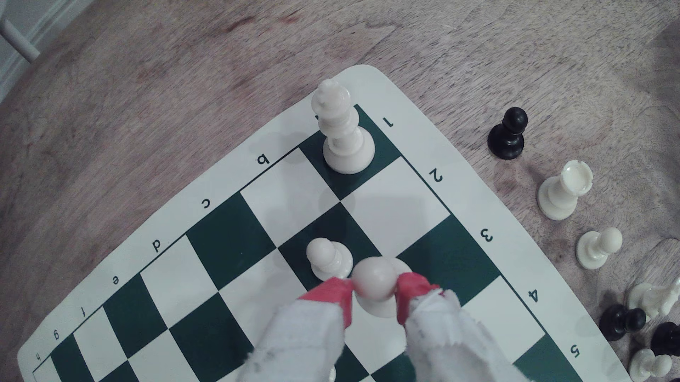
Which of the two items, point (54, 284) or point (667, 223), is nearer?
point (667, 223)

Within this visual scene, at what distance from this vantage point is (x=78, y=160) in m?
0.24

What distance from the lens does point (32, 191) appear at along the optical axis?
24.4cm

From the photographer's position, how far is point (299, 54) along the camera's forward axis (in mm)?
239

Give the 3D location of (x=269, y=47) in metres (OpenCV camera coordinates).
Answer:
(-0.053, -0.092, 0.244)

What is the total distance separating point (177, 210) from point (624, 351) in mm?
249

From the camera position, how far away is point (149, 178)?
228 mm

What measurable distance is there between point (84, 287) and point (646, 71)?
384 mm

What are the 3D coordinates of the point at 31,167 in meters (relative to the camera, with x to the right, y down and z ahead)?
(-0.263, -0.026, 0.251)

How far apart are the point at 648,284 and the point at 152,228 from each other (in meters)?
0.27

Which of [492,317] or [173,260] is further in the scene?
[173,260]

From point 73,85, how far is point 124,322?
0.664 feet

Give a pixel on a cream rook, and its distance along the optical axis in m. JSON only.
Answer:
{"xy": [562, 191], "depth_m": 0.177}

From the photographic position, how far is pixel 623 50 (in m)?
0.22

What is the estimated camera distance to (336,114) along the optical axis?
0.17 meters

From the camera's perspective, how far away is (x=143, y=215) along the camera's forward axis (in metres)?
0.22

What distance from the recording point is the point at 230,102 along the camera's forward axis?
236 millimetres

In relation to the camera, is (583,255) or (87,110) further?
(87,110)
